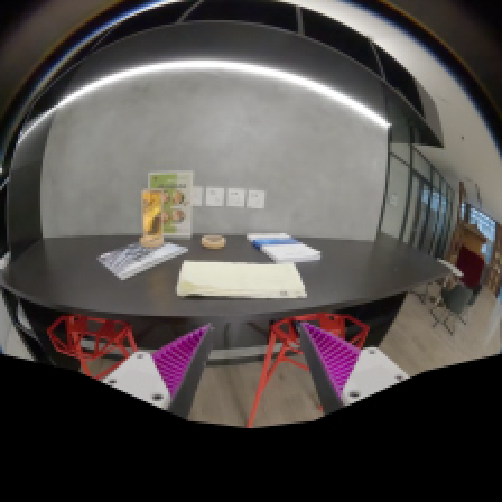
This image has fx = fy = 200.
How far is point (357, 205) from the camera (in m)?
1.123
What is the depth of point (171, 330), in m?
1.283
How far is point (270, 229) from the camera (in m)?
1.033
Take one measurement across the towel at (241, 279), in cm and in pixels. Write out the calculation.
Actual size ~ 34.6 cm
Edge pixels: (180, 278), (301, 281)
Size in the image = sqrt((301 - 180)**2 + (281 - 278)**2) = 121 px
